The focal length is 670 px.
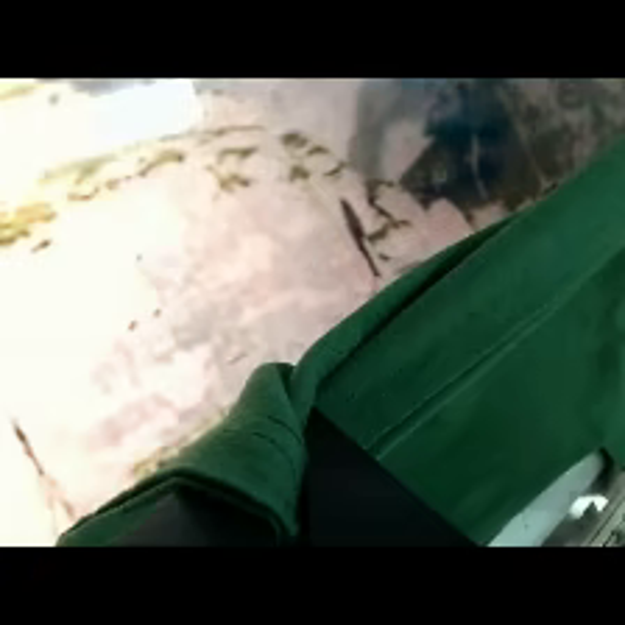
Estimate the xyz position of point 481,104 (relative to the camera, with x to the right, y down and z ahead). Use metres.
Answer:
(0.165, -0.190, 0.582)

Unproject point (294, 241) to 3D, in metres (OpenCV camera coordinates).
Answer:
(0.002, -0.056, 0.459)

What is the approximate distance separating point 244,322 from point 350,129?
0.172 meters

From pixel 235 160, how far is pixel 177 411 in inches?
6.46

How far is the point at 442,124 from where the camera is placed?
55.2cm

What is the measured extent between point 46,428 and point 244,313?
0.139 m

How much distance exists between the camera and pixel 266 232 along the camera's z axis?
1.465ft

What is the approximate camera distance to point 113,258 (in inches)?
15.06

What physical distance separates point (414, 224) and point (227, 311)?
0.185 metres

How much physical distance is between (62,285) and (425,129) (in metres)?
0.322

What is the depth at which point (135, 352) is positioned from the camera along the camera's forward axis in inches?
15.35

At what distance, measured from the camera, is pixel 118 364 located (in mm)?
384

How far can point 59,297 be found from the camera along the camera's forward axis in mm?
366

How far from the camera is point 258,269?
44.1 cm

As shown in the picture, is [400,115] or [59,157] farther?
[400,115]

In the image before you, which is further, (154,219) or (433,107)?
(433,107)

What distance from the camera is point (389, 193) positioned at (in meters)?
0.514

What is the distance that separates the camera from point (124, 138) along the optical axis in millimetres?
387

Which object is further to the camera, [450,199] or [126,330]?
[450,199]

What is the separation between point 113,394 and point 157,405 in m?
0.028

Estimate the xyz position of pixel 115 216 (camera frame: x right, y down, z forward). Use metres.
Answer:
(-0.101, -0.061, 0.384)
